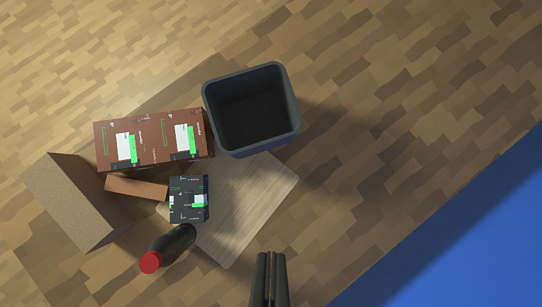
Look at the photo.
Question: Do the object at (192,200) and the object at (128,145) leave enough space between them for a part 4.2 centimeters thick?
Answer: Nope.

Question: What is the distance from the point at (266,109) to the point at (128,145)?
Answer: About 29.4 centimeters.

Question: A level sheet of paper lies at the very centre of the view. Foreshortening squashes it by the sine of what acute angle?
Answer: About 85°.

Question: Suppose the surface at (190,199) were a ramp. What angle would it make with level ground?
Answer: About 0°.

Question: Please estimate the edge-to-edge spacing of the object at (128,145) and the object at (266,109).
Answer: About 1.8 centimeters.

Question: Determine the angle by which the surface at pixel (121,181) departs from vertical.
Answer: About 90°.

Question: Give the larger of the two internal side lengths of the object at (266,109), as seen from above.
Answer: About 14.1 centimeters.

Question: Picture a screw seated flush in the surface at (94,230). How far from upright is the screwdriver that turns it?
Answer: About 0°.

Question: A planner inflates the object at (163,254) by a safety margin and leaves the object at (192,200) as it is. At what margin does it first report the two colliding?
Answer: About 0.6 centimeters.

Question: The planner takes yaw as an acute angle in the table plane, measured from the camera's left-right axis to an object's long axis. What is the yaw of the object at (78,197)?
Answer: About 48°.

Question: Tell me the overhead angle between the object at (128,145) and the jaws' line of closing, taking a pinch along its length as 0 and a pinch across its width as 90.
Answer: About 11°.

